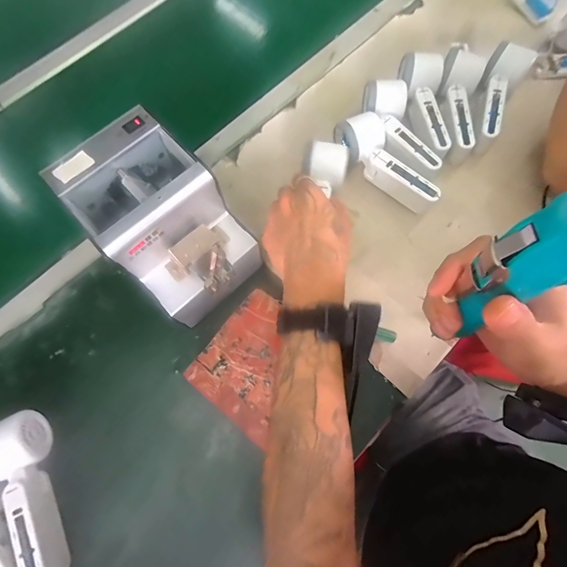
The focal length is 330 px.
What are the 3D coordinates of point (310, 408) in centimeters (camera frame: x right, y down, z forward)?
(2.2, 10.2, 27.2)

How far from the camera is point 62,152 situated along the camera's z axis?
797 mm

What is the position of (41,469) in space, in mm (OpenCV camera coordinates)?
(-255, 196, 352)

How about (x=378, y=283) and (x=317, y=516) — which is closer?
(x=317, y=516)

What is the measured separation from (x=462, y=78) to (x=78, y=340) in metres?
0.622

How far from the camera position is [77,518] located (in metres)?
0.349

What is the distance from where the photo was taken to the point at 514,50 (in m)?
0.467

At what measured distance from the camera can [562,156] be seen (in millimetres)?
387

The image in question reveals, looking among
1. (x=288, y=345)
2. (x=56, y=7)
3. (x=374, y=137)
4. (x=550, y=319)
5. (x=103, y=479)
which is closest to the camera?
(x=550, y=319)

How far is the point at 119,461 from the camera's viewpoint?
1.188ft

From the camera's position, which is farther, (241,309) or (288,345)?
(241,309)

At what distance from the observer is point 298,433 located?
266mm

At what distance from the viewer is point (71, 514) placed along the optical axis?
34.8cm

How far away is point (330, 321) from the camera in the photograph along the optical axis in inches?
11.66

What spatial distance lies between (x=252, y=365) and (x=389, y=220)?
26.2 cm

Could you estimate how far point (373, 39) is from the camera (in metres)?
0.567

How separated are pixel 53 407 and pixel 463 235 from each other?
54.8 cm

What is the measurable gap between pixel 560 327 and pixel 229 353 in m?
0.288

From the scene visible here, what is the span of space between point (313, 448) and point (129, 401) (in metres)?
0.235

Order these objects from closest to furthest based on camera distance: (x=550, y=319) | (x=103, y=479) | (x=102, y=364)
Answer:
1. (x=550, y=319)
2. (x=103, y=479)
3. (x=102, y=364)

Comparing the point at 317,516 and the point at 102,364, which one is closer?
the point at 317,516

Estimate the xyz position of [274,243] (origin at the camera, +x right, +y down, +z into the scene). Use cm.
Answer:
(-0.9, -4.1, 33.5)

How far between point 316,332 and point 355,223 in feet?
0.694
